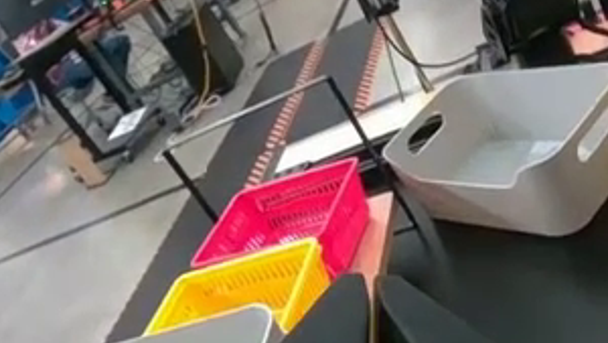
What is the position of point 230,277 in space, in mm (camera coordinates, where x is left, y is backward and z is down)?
(63, -564, 91)

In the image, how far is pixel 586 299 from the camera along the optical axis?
0.470m

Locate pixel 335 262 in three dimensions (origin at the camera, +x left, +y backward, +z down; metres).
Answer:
(-0.027, -0.553, 0.077)

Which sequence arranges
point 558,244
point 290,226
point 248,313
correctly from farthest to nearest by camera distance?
point 290,226 → point 558,244 → point 248,313

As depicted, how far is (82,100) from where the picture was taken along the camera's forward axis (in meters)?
4.915

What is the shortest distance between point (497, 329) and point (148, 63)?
4.886 m

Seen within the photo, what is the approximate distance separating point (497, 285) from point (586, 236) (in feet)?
0.265

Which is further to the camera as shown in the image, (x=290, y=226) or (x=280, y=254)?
(x=290, y=226)

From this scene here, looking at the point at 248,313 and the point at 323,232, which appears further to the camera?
the point at 323,232

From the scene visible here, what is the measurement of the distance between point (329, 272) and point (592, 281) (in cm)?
20.3

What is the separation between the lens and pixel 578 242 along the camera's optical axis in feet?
1.704

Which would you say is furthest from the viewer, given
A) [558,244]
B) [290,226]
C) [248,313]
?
[290,226]

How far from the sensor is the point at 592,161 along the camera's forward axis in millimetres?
521

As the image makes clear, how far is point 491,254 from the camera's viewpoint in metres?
0.562

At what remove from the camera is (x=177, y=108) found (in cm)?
469.8

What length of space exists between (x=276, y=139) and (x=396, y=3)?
2230 millimetres

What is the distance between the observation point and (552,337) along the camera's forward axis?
456 mm

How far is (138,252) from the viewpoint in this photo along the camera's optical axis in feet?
10.306

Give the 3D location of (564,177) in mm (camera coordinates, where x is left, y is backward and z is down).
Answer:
(-203, -509, 5)

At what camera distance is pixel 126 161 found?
14.595 feet

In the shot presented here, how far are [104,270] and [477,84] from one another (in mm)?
2810
